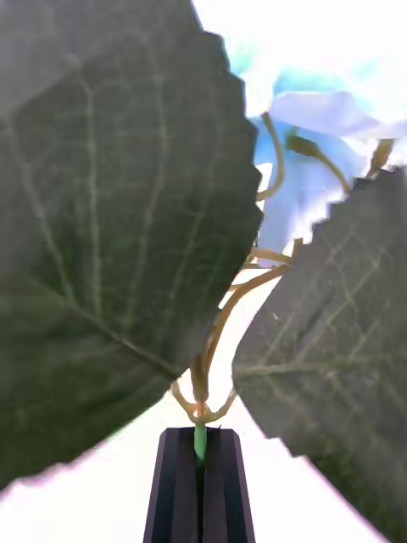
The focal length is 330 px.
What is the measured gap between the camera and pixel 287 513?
0.39 metres

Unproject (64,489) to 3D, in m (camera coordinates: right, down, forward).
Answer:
(-0.165, 0.262, 0.395)

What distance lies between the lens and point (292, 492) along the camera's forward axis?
15.12 inches

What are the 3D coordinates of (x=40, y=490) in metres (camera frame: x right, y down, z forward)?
(-0.189, 0.257, 0.386)

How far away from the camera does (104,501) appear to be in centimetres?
37.7

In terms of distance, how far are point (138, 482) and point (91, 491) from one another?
5.9 cm

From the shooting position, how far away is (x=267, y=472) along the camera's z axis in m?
0.39

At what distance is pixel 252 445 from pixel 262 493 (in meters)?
0.06

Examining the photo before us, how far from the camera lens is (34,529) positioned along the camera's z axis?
0.35m

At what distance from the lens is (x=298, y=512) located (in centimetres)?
38.4

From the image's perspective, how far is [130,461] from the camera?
42.3 cm

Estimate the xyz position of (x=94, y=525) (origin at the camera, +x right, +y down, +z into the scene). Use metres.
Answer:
(-0.113, 0.267, 0.346)

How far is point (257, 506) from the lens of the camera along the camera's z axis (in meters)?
0.40

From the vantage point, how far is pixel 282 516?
389 mm
